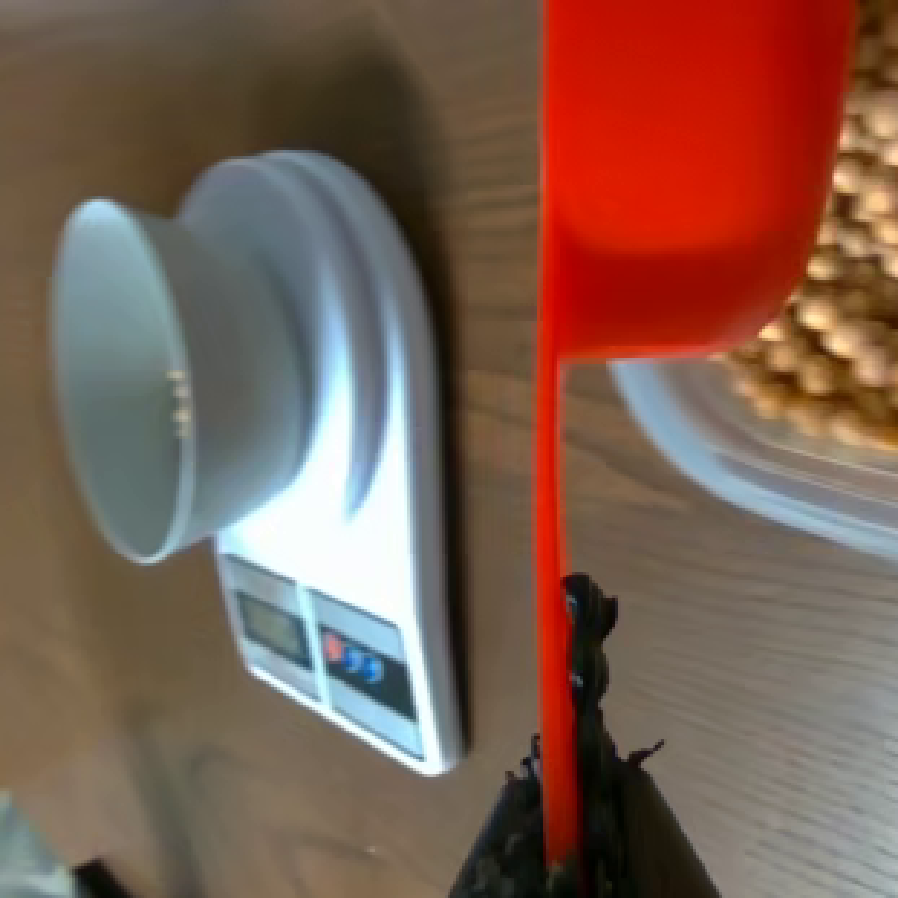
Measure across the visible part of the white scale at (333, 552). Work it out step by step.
True span ≈ 21.8 cm
Edges: (291, 154), (357, 736)
Apparent span = √((357 − 291)² + (736 − 154)²) = 586 px
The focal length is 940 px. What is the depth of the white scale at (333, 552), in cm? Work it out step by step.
Depth = focal length × true span ÷ apparent span = 940 × 21.8 ÷ 586 = 35.0 cm
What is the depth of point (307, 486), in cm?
32.3
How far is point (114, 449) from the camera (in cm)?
35.8
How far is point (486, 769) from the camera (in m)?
0.340
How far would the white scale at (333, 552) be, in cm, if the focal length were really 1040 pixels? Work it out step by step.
Depth = focal length × true span ÷ apparent span = 1040 × 21.8 ÷ 586 = 38.7 cm
